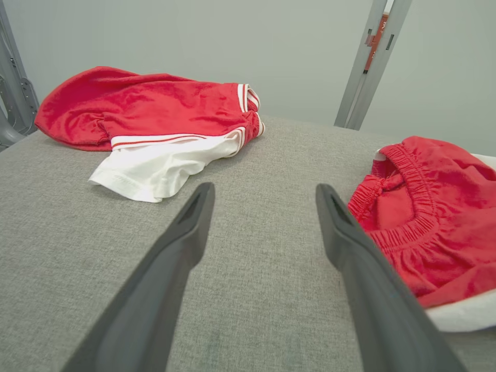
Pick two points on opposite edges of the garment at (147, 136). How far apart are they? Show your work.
Actual size ~ 24.5 cm
Edges: (35, 122), (240, 148)
Size in pixels = sqrt((240 - 35)**2 + (148 - 122)**2) = 207 px
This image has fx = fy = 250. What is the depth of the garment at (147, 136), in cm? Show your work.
Distance from the camera = focal length * actual size / size in pixels = 250 * 24.5 / 207 = 29.6 cm
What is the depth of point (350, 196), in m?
0.271
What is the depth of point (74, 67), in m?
0.735
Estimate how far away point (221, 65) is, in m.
0.691
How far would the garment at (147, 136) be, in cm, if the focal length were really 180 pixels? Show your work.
Distance from the camera = focal length * actual size / size in pixels = 180 * 24.5 / 207 = 21.3 cm
